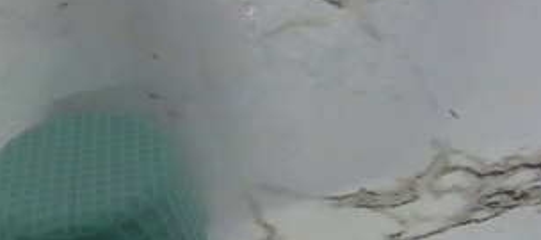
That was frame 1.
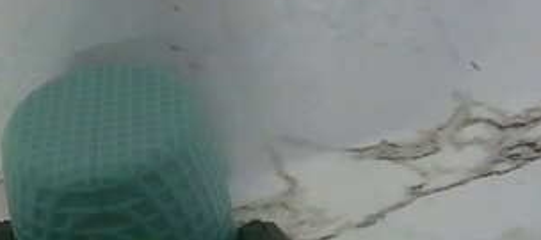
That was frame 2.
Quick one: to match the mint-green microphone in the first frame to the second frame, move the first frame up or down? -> Up.
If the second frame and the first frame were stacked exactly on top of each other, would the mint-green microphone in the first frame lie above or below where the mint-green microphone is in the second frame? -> Below.
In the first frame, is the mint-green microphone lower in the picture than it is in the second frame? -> Yes.
